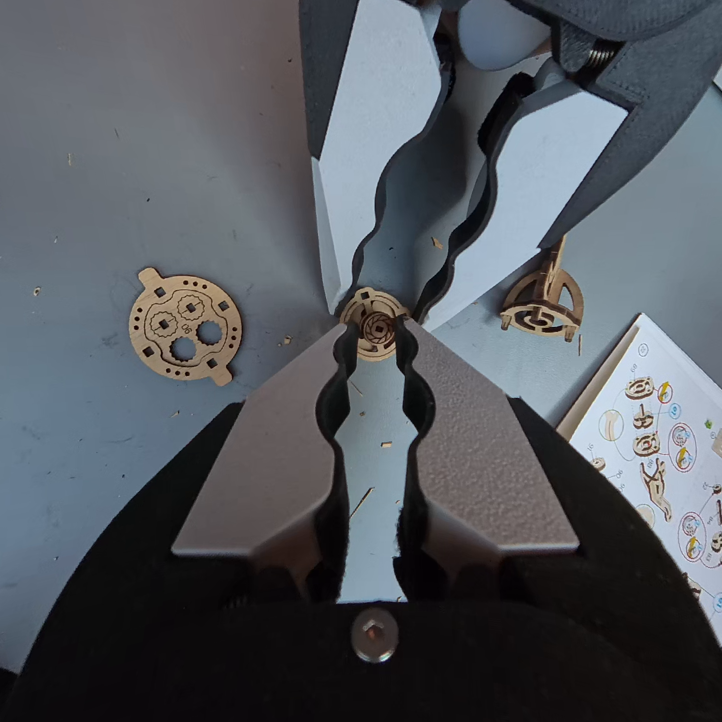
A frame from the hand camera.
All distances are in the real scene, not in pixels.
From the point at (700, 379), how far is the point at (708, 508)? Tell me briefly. About 2.6 in apart.
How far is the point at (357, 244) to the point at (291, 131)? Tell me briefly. approx 2.6 in
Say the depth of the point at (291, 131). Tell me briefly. I'd estimate 6.2 in.
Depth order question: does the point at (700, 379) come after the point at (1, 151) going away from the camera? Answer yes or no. yes
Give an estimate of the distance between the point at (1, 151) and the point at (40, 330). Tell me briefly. Looks like 2.5 in.
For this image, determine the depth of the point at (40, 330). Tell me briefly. Roughly 6.1 in.
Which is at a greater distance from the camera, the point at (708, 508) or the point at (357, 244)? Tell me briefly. The more distant is the point at (708, 508).
